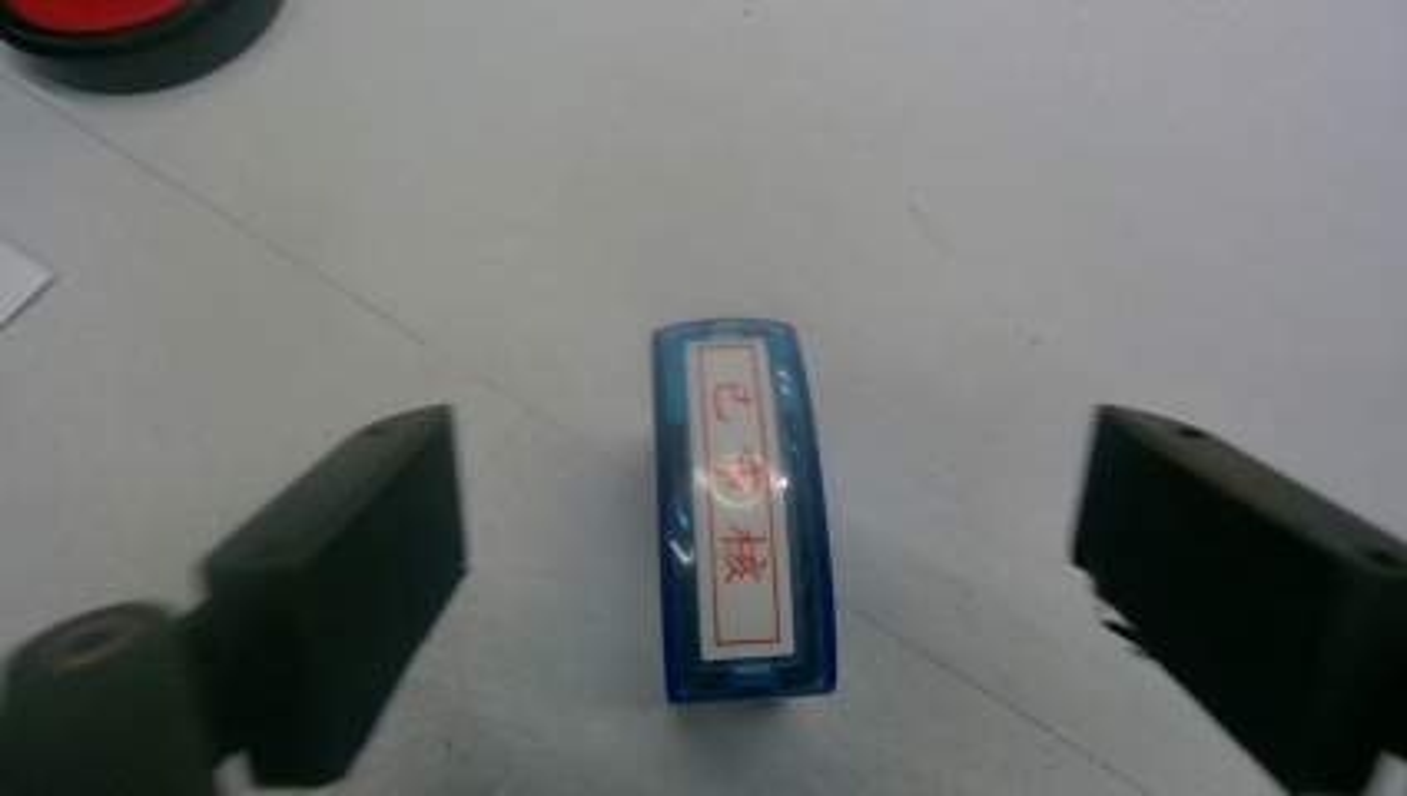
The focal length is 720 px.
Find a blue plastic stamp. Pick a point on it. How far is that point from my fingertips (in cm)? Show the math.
Where the fingertips would meet: pixel (759, 439), depth ≈ 11.2 cm
Blue plastic stamp: pixel (744, 545), depth ≈ 8.0 cm
Forward = object depth - fingertip depth = 8.0 - 11.2 = -3.2 cm
Right of the fingertips ≈ -0.4 cm
Down from the fingertips ≈ 1.0 cm
Straight-line distance = sqrt(forward^2 + right^2 + down^2) = sqrt((-3.2)^2 + (-0.4)^2 + 1.0^2) = 3.4 cm
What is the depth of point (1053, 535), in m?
0.14
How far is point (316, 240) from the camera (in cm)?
16.2
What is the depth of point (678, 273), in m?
0.16
